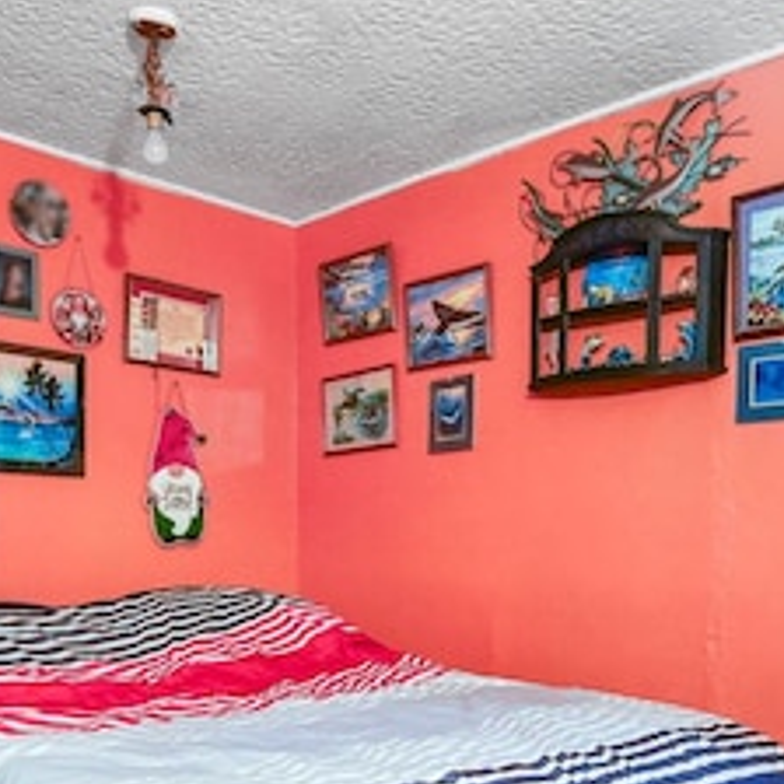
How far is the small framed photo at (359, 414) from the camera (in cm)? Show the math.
Edges: (359, 371), (359, 451)
Physical span ≈ 29.8 cm
Apparent span = 451 - 371 = 80 px
Focal length ≈ 940 px
Depth = focal length · physical span / apparent span = 940 · 29.8 / 80 = 350.1 cm
